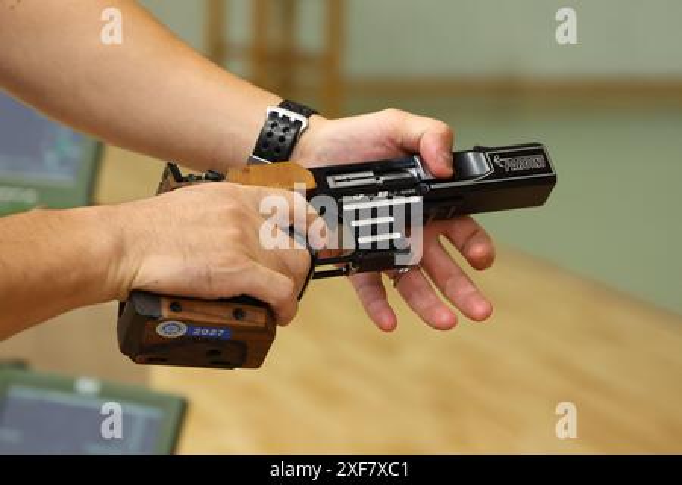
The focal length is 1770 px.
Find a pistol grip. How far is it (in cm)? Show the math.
Location: (194, 331)
Edge pixels: (117, 326), (275, 335)
Size in pixels = sqrt((275 - 117)^2 + (335 - 326)^2) = 158 px
Physical size ≈ 9.0 cm
Distance = focal length * physical size / size in pixels = 1770 * 9.0 / 158 = 100.8 cm
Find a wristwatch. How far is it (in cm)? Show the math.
Location: (281, 132)
Edge pixels: (258, 162), (300, 105)
Size in pixels = sqrt((300 - 258)^2 + (162 - 105)^2) = 71 px
Physical size ≈ 5.0 cm
Distance = focal length * physical size / size in pixels = 1770 * 5.0 / 71 = 124.6 cm
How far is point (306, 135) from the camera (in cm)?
125.0
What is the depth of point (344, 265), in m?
1.091
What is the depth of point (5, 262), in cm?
97.3
